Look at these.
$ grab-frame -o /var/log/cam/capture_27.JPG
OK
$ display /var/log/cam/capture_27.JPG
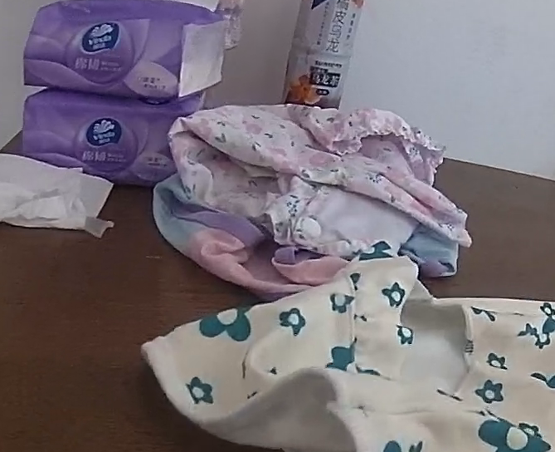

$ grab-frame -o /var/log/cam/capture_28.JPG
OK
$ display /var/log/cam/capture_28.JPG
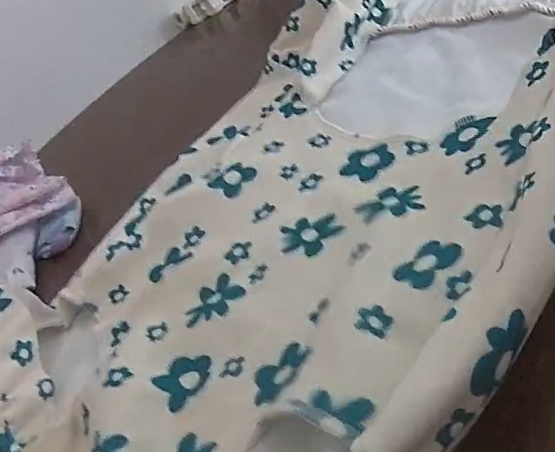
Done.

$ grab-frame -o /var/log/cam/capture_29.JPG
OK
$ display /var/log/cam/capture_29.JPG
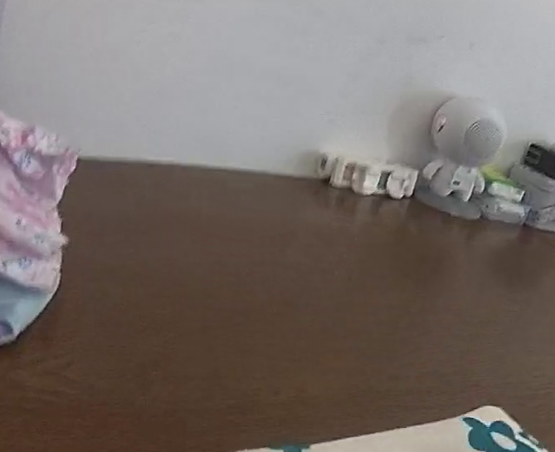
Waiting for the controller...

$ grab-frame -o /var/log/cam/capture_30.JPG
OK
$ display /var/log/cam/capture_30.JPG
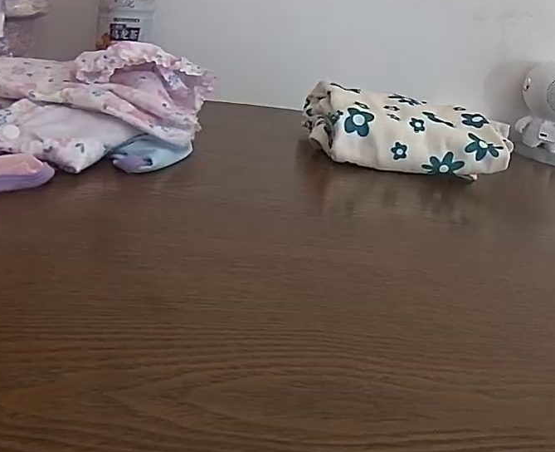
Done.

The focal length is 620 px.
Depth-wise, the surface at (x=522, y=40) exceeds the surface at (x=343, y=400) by 537 millimetres.
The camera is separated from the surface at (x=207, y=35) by 720 millimetres.
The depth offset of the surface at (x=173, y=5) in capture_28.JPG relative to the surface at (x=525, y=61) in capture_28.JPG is 467 millimetres.
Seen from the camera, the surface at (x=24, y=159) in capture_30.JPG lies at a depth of 386 millimetres.
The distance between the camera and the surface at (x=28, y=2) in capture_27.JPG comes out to 635 millimetres.
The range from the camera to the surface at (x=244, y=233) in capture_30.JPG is 351 millimetres.
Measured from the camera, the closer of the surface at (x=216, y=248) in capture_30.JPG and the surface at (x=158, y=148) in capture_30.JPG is the surface at (x=216, y=248) in capture_30.JPG.
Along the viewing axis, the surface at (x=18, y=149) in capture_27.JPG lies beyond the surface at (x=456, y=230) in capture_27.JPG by 73 millimetres.
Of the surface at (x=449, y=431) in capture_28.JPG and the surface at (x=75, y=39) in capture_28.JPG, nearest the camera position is the surface at (x=449, y=431) in capture_28.JPG.
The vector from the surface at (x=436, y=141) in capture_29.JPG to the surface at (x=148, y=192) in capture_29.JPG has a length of 336 millimetres.
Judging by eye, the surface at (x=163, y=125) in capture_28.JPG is 545 millimetres from the camera.
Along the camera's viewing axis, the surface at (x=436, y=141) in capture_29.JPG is 681 millimetres out.
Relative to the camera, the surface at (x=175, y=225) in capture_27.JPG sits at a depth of 407 millimetres.
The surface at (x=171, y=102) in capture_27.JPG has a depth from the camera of 454 millimetres.
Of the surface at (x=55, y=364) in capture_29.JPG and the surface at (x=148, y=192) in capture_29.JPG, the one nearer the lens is the surface at (x=55, y=364) in capture_29.JPG.
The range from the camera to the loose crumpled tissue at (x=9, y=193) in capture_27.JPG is 416 millimetres.
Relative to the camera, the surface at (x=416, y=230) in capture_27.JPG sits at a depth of 448 millimetres.
